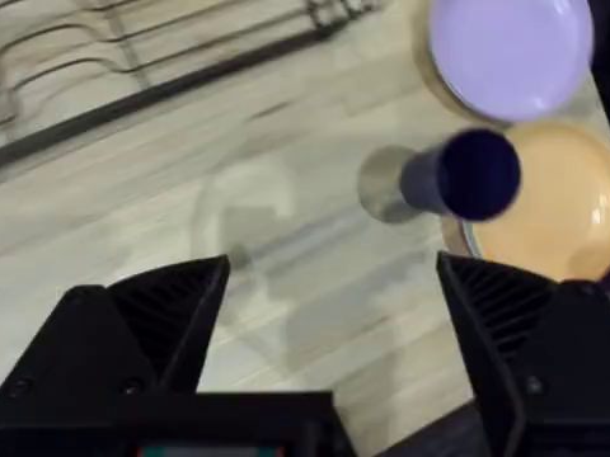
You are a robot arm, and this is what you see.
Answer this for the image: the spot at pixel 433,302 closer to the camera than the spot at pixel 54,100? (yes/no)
No.
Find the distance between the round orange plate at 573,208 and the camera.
463 mm.
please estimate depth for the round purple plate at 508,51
452 mm.
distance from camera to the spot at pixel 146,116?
409 mm.
